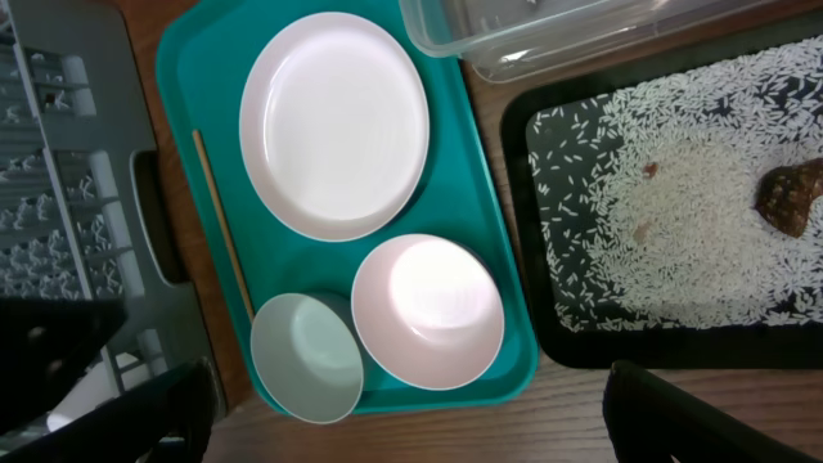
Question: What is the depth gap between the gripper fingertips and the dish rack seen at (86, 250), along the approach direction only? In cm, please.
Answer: 27.5 centimetres

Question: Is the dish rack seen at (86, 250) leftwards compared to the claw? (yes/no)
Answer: yes

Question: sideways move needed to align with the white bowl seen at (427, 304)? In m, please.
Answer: 0.015 metres right

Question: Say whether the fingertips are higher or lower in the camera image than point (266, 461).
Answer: higher

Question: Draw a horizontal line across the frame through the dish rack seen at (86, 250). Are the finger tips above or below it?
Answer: below

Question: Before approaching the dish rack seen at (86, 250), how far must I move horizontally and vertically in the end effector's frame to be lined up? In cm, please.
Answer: 30.7 centimetres left, then 10.9 centimetres down

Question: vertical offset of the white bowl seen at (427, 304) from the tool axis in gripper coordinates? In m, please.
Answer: 0.131 metres down

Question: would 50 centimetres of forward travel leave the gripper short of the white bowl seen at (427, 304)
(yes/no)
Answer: no

